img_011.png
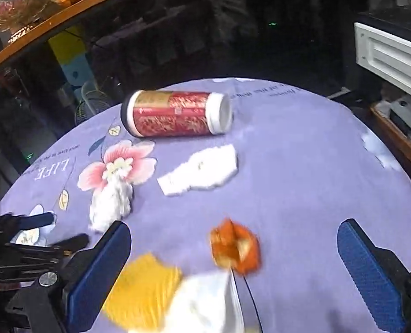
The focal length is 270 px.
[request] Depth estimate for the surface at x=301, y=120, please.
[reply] roughly 38.3 cm
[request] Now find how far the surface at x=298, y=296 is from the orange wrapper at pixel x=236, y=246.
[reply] roughly 7.8 cm
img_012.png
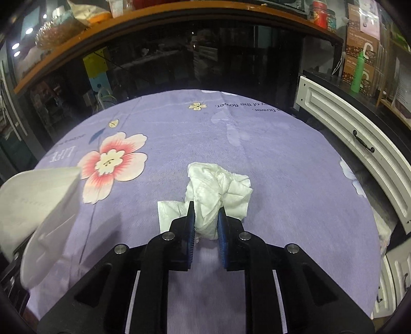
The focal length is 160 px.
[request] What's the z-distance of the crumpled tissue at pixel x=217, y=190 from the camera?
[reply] roughly 12.3 cm
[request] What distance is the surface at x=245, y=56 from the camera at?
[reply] roughly 109.6 cm
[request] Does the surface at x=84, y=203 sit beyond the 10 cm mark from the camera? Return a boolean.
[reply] true
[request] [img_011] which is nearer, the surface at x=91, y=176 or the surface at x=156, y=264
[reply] the surface at x=156, y=264
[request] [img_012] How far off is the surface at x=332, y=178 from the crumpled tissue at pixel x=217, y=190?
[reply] roughly 17.7 cm
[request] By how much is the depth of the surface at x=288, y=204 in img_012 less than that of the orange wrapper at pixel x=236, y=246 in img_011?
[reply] 9.7 cm
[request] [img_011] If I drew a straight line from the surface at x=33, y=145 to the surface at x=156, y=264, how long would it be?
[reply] roughly 98.4 cm
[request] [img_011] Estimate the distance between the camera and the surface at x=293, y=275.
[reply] roughly 22.9 cm
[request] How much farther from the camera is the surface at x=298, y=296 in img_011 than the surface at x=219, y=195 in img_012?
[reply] 9.2 cm
